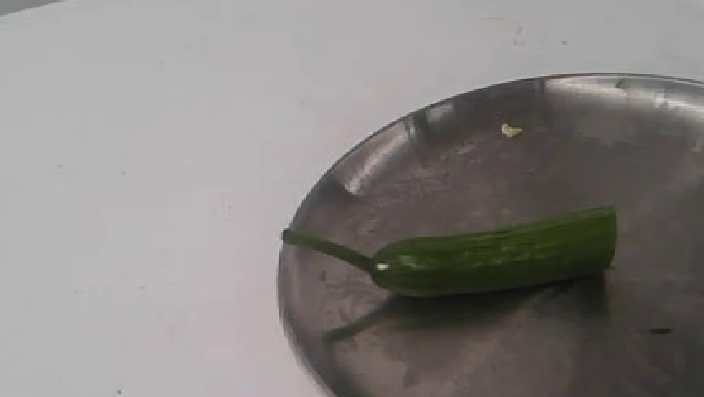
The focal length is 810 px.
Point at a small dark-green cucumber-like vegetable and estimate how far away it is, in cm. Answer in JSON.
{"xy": [547, 250], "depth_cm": 32.2}
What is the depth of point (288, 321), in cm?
32.6
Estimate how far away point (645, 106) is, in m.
0.414
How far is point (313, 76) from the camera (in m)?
0.516
